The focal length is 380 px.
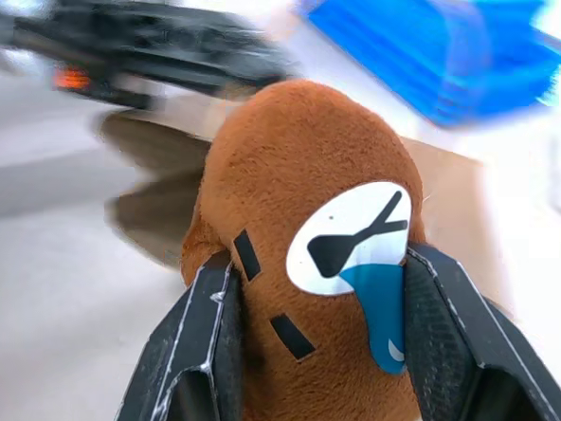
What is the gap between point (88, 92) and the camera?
15.3cm

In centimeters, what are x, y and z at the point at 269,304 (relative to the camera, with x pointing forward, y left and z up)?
(7.7, 0.2, -2.0)

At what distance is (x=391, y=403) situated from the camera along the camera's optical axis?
8.4 cm

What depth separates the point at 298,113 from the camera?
80mm

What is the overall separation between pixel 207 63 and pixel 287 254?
89 millimetres

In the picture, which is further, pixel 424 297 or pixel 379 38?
pixel 379 38

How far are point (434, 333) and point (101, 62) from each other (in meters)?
0.146

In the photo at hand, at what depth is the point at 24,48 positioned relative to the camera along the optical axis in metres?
0.141

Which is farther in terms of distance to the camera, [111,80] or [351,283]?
[111,80]

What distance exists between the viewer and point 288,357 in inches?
3.06

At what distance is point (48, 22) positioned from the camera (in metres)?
0.139

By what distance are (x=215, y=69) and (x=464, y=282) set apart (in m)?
0.106

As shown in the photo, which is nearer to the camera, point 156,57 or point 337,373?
point 337,373

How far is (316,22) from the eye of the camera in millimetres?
519

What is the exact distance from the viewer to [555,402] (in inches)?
2.11

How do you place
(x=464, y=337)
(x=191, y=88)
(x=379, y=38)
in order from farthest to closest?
(x=379, y=38) > (x=191, y=88) > (x=464, y=337)

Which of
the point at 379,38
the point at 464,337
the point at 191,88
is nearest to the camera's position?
the point at 464,337

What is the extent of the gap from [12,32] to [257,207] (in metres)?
0.130

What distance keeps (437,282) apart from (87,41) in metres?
0.145

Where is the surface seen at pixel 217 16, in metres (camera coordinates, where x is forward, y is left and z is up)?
(0.132, 0.022, 0.069)

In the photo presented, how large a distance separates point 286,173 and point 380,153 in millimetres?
21

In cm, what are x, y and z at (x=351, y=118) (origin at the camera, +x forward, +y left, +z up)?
(8.2, -1.5, 2.0)

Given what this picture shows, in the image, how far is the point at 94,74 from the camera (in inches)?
5.79
